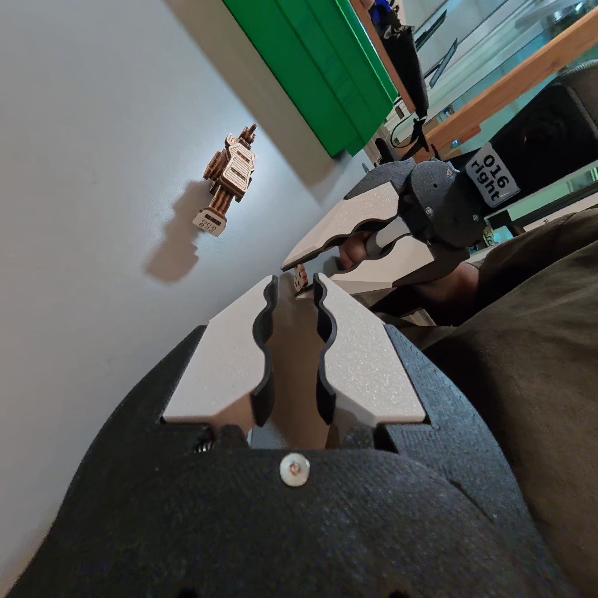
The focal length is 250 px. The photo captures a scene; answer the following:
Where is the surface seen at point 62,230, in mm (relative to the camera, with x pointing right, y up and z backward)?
(-104, 30, -110)

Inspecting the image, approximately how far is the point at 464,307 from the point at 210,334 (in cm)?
37.1

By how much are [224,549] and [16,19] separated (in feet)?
0.79

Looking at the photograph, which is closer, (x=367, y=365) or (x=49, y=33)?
(x=367, y=365)

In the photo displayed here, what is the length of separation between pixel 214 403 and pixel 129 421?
0.02 meters

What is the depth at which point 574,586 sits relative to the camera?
105 mm

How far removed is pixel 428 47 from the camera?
4.34m

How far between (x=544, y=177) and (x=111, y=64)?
0.27m

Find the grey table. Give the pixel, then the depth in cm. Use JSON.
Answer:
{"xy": [97, 129], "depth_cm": 13.8}

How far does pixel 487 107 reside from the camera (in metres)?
2.02

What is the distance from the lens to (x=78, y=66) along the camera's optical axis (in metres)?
0.14

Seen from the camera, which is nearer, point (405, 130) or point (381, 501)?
point (381, 501)

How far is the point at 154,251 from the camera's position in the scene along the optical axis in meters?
0.14

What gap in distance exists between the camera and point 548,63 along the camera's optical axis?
5.853 feet

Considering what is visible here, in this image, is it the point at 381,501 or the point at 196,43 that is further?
the point at 196,43

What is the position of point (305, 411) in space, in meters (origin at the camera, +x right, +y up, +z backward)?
(0.004, -0.076, -0.170)

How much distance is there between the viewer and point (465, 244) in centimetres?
18.3

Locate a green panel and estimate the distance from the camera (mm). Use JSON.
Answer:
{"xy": [323, 71], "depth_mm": 317}

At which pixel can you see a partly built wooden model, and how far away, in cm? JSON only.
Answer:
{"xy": [231, 174], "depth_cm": 14.1}

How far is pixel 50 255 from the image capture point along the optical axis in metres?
0.10
